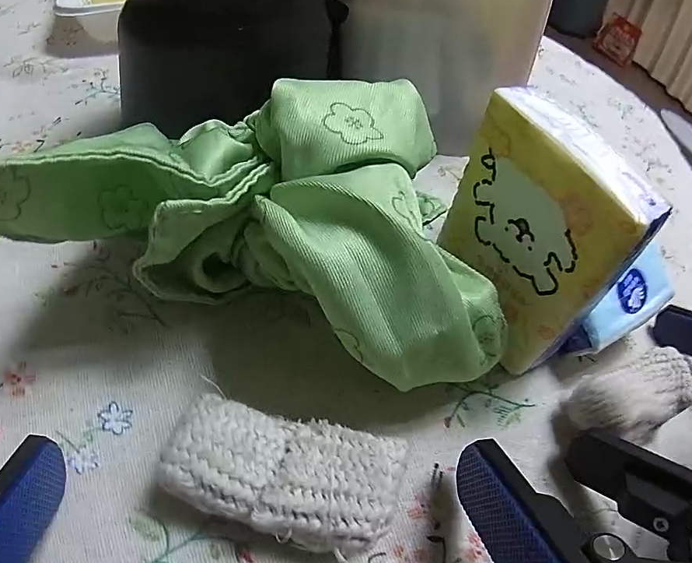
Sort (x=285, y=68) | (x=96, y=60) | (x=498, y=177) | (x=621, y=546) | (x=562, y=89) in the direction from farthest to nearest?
(x=562, y=89)
(x=96, y=60)
(x=285, y=68)
(x=498, y=177)
(x=621, y=546)

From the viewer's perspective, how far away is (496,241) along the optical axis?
0.133 m

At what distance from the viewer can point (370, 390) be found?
0.439 ft

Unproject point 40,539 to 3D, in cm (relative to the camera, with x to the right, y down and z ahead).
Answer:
(-7.0, 6.2, 8.5)

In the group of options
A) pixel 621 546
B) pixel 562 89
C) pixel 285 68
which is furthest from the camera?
pixel 562 89

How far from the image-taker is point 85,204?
0.085m

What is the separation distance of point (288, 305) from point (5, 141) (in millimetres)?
151

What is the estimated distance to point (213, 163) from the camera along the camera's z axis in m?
0.109

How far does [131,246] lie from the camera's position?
14.7 centimetres

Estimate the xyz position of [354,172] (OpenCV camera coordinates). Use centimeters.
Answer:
(0.2, -2.3, 9.9)

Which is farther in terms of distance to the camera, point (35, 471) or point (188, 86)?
point (188, 86)

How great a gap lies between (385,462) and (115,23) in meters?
0.263

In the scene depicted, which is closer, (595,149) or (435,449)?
(595,149)

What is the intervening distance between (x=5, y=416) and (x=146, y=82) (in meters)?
0.117

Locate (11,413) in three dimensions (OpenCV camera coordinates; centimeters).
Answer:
(-8.8, 3.5, 10.2)

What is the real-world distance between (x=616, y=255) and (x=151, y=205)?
0.106m

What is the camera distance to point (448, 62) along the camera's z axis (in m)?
0.185

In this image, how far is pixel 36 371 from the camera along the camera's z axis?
0.366 feet

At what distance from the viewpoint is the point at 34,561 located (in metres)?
0.081

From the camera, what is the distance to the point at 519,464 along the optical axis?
129 mm

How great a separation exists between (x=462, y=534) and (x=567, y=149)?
0.099 meters

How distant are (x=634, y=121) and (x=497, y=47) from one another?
0.244m
